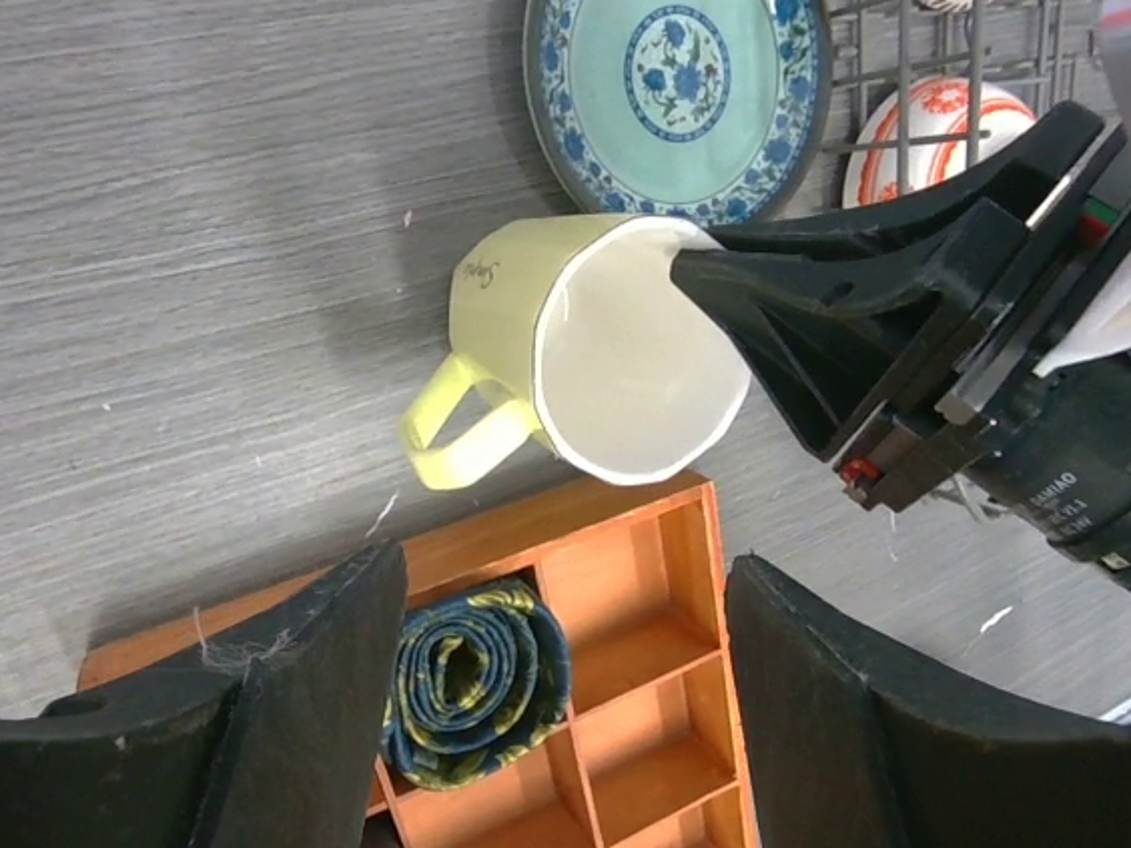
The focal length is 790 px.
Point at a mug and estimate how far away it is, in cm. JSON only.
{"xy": [594, 359], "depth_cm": 28.9}
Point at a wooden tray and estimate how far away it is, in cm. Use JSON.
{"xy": [616, 836], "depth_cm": 39.0}
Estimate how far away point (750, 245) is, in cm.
23.6
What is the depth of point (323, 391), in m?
0.314
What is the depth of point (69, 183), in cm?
26.0
